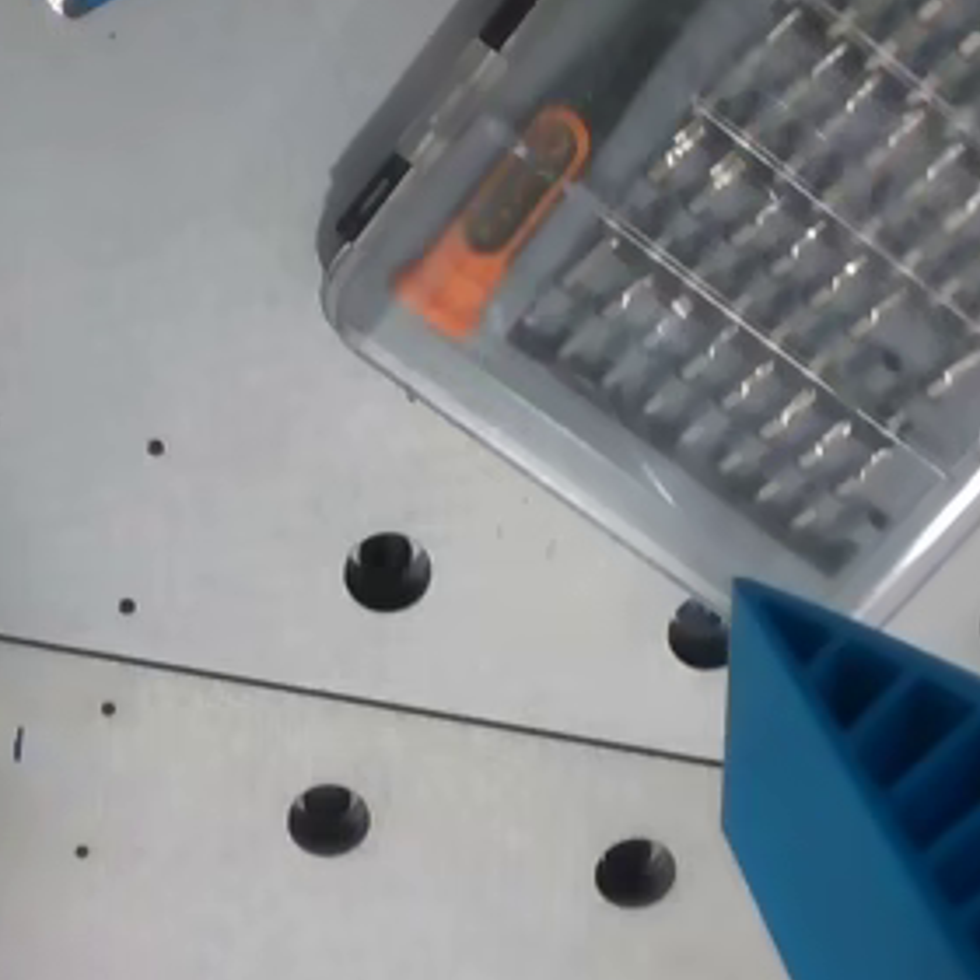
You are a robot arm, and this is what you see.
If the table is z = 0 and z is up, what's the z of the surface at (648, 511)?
0.7 inches.
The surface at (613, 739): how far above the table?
0.0 inches.
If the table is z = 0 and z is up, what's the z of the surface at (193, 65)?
0.0 inches.
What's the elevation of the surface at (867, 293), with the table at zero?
0.7 inches.
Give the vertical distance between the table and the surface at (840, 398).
0.7 inches.
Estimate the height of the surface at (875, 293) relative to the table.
0.7 inches.
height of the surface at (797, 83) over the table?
0.7 inches.
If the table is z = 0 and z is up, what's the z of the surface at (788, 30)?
0.7 inches.
